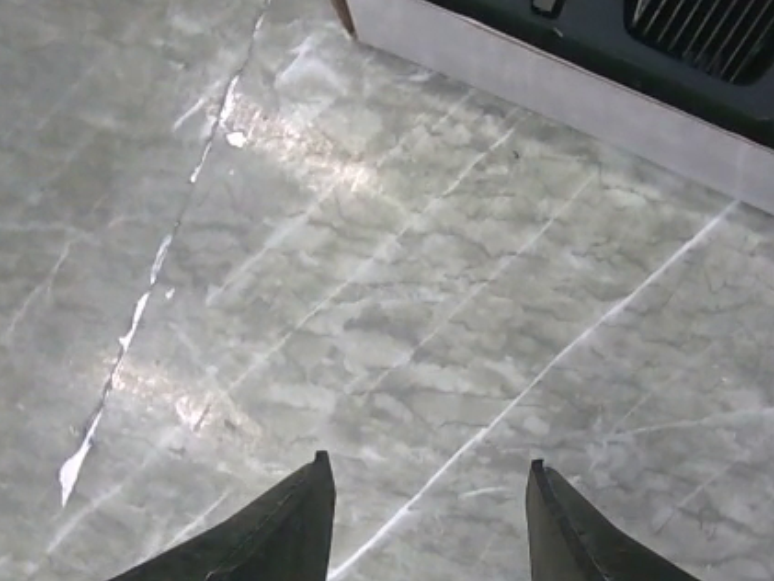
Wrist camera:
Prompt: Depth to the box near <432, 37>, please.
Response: The box near <432, 37> sits about 226 mm away.

